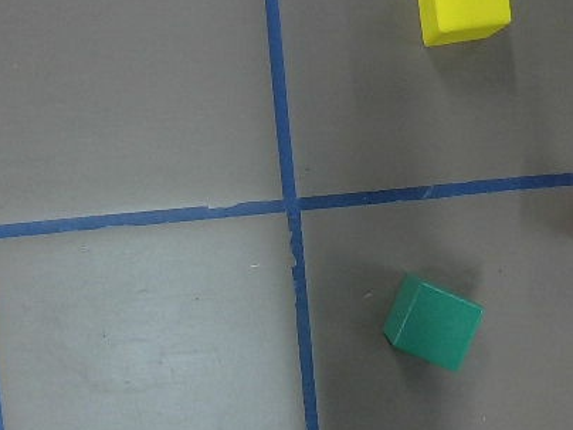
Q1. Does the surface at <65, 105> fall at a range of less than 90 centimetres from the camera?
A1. yes

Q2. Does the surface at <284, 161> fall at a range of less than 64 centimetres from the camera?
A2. yes

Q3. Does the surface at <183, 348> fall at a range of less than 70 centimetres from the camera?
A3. yes

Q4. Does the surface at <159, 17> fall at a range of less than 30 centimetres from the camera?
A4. no

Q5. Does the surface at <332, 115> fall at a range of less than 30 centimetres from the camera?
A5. no

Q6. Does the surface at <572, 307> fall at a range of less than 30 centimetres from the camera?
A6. no

